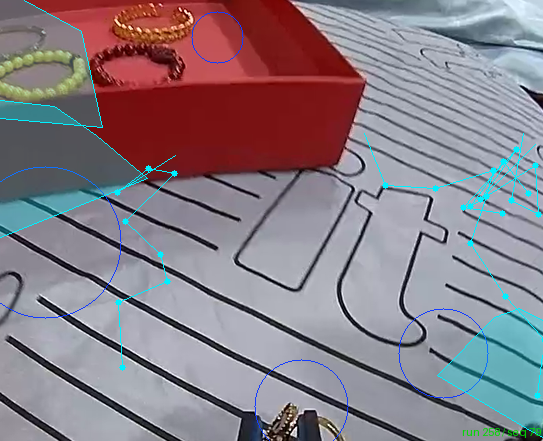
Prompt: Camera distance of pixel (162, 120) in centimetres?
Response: approx. 18.8 cm

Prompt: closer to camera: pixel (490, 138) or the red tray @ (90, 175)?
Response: the red tray @ (90, 175)

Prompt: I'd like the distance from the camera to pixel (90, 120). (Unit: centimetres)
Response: approx. 17.6 cm

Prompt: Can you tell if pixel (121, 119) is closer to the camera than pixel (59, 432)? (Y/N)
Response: N

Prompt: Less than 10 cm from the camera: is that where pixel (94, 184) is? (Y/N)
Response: N

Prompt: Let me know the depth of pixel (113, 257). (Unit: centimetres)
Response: approx. 17.8 cm

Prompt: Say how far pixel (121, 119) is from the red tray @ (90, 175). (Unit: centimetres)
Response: approx. 3.1 cm

